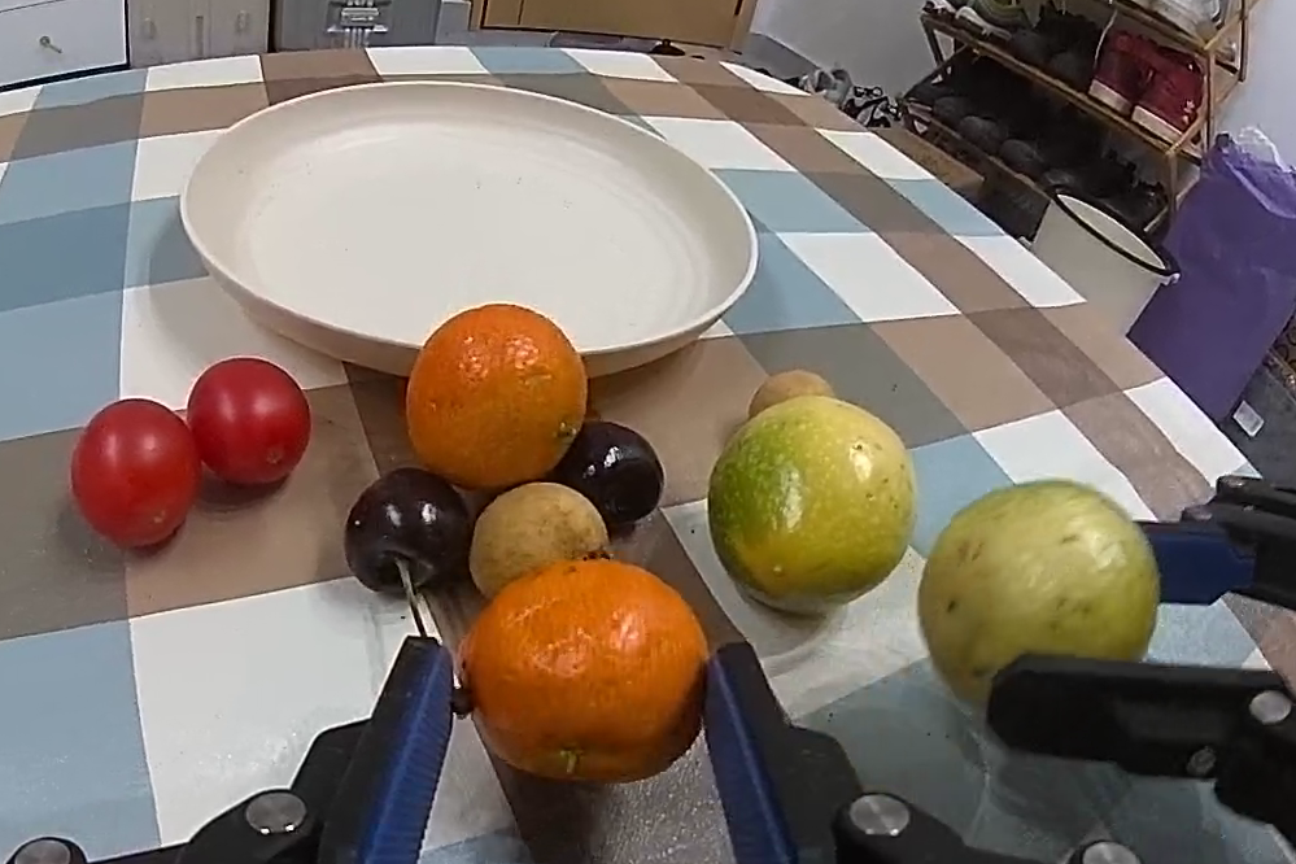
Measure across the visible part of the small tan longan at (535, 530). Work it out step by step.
True size ≈ 3.5 cm
Edge pixels: (469, 557), (595, 506)
Size in pixels = sqrt((595 - 469)^2 + (557 - 506)^2) = 136 px
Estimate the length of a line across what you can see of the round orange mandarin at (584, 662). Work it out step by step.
True size ≈ 3.8 cm
Edge pixels: (574, 781), (593, 557)
Size in pixels = sqrt((593 - 574)^2 + (781 - 557)^2) = 225 px
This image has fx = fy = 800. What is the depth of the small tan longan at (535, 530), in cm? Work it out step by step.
Depth = focal length * true size / size in pixels = 800 * 3.5 / 136 = 20.6 cm
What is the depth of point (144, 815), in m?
0.157
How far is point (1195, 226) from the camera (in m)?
1.316
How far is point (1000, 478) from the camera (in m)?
0.314
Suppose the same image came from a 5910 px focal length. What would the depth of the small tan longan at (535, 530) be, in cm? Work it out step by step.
Depth = focal length * true size / size in pixels = 5910 * 3.5 / 136 = 152.1 cm
